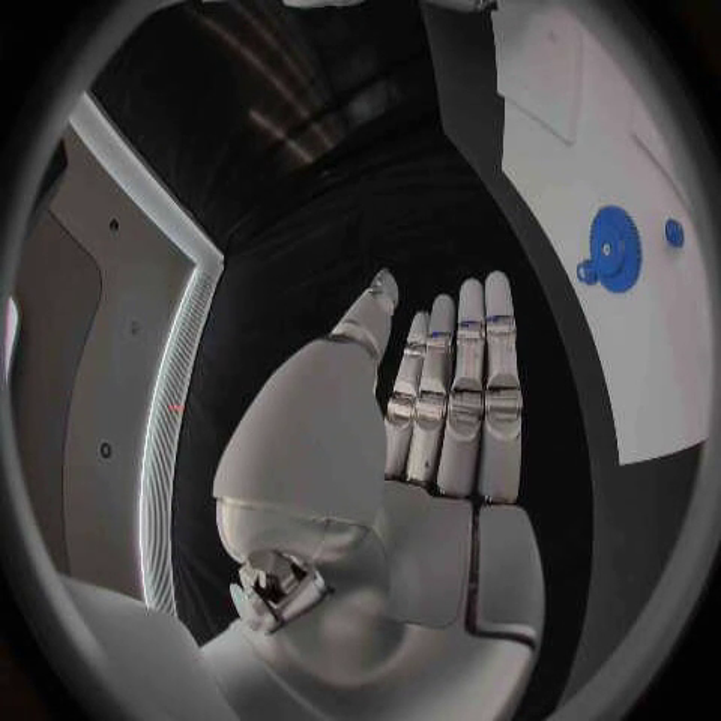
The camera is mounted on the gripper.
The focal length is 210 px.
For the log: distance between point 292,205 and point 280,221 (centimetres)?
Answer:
Around 12.1 cm, point to point.
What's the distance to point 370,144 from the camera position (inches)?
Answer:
I'd say 37.8 in.
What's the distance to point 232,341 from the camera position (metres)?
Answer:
Around 1.002 m.
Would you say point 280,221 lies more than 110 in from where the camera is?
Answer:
No.
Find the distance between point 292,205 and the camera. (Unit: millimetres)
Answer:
Point 292,205 sits about 1161 mm away.
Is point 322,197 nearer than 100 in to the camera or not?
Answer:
Yes.
